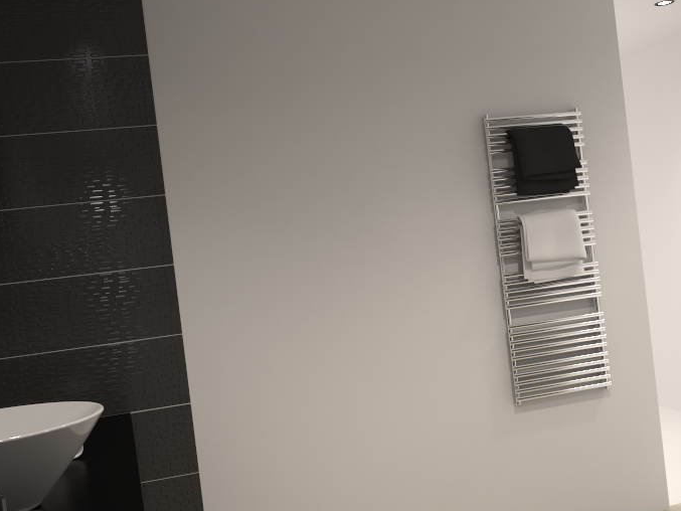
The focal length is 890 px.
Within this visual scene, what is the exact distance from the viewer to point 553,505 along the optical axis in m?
3.98

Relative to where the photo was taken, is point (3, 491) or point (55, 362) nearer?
point (3, 491)

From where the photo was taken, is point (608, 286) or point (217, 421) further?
point (608, 286)

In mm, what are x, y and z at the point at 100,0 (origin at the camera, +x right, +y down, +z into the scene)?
(-942, -1000, 3535)

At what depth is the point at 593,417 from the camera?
4.04 m

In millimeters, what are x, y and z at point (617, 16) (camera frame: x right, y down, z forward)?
(1587, -1370, 5085)

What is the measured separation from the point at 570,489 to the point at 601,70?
75.6 inches

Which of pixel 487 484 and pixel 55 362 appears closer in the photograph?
pixel 55 362

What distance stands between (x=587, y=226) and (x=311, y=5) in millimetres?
1562

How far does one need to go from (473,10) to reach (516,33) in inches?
8.9

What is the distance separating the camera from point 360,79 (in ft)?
12.5

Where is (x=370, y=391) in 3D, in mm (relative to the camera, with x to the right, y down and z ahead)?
(129, 579, 3778)

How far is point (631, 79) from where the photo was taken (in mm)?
6255

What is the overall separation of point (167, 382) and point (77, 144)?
1.00m

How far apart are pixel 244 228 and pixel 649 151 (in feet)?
11.8

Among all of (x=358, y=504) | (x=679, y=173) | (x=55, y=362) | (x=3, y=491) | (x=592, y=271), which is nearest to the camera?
(x=3, y=491)

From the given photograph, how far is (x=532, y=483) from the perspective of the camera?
13.0 feet

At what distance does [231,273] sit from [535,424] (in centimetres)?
152

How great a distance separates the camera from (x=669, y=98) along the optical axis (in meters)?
5.86

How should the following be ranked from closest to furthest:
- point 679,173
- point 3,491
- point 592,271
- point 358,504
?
1. point 3,491
2. point 358,504
3. point 592,271
4. point 679,173

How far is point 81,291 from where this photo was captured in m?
3.49

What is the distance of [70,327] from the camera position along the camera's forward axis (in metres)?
3.48

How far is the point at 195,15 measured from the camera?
3631 mm
